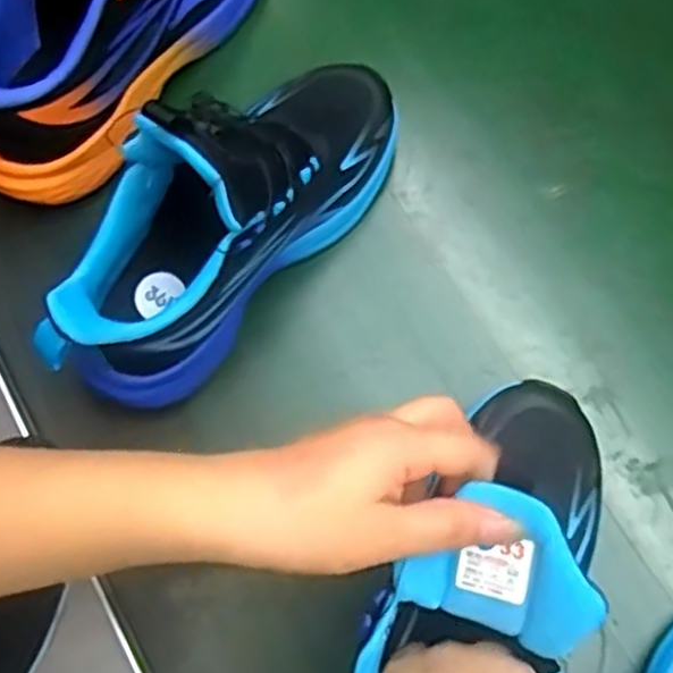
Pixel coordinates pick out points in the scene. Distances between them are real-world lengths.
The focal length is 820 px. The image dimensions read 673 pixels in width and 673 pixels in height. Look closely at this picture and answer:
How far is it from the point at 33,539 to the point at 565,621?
0.200 meters

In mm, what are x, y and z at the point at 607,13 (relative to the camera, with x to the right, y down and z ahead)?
(175, -209, 516)

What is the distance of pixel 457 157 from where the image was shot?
0.492m

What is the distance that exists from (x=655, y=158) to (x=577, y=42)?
90mm

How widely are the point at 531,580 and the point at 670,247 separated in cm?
23.9

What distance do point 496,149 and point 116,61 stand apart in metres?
0.227

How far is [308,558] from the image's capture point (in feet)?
0.999

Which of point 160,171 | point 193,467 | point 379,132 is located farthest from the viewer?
point 379,132

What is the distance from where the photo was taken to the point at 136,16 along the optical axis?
0.434m

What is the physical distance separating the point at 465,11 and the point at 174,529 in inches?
15.08

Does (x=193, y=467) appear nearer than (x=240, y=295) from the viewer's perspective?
Yes

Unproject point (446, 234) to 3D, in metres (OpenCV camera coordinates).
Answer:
(0.065, -0.060, 0.481)

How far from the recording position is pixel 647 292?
18.56 inches

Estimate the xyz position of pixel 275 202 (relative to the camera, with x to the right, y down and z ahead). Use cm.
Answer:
(-3.0, -6.5, 39.2)

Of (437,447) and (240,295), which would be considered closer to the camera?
(437,447)

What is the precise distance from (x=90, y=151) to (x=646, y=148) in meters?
0.330

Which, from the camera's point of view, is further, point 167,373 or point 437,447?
point 167,373

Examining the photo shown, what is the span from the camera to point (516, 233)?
48.0 cm

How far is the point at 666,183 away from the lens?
486 millimetres

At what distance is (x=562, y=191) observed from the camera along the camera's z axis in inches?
19.06

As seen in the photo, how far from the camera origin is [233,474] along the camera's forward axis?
308mm

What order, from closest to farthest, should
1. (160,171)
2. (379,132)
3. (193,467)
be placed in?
1. (193,467)
2. (160,171)
3. (379,132)

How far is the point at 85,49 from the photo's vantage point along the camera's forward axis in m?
0.414
